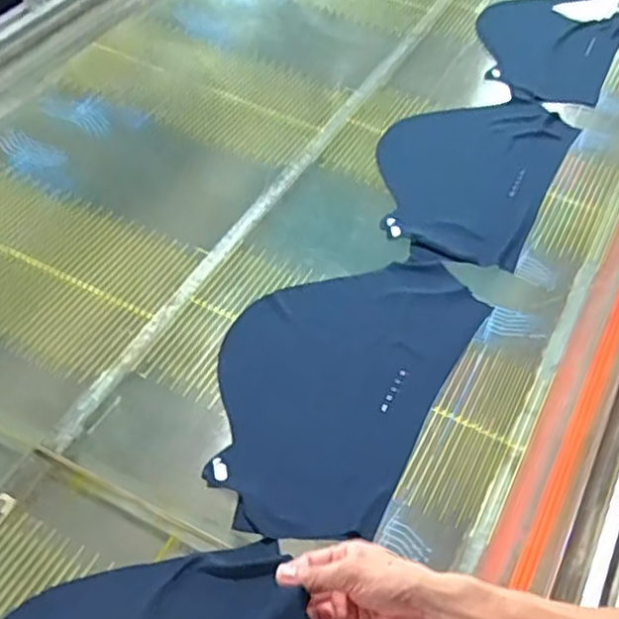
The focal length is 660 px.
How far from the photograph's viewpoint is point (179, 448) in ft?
2.655

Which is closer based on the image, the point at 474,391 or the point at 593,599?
the point at 593,599

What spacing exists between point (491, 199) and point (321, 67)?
47.4 cm

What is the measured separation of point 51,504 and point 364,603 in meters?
0.458

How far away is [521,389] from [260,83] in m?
0.723

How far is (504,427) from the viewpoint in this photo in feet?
2.735

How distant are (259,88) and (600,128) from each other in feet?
2.093

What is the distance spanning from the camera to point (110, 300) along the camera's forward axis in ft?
3.098

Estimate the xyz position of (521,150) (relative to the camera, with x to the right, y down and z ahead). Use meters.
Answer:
(0.381, -0.281, 1.218)

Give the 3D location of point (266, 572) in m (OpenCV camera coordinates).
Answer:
(-0.047, 0.288, 0.700)

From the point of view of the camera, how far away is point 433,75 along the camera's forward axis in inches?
53.83

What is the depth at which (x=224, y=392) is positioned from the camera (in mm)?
851

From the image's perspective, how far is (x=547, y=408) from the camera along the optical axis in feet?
2.816

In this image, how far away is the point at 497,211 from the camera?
3.676 ft

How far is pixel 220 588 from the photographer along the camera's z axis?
0.688m

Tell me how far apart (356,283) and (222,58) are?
1.918 feet

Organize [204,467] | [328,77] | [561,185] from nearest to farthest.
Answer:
[204,467], [561,185], [328,77]

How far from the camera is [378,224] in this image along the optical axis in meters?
1.059

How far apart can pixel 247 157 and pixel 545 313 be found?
541mm

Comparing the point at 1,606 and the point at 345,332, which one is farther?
the point at 345,332

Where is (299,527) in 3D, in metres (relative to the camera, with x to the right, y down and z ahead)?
(-0.011, 0.248, 0.731)

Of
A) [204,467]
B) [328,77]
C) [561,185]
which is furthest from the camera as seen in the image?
[328,77]

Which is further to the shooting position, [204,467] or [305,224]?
[305,224]
